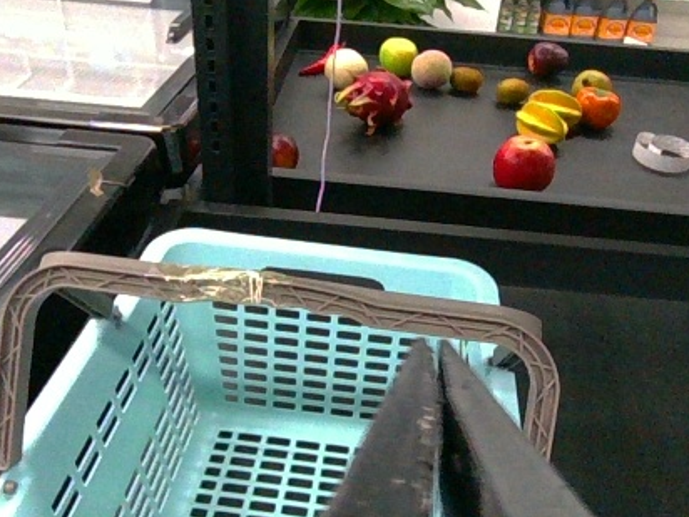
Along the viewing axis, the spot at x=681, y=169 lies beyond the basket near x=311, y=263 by 592 mm.
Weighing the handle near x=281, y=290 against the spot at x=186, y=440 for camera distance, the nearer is the handle near x=281, y=290.
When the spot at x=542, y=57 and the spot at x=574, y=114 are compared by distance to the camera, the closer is the spot at x=574, y=114.
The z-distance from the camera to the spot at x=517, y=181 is 1065 mm.
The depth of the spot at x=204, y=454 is 593 mm.
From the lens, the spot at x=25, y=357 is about 358 mm away.
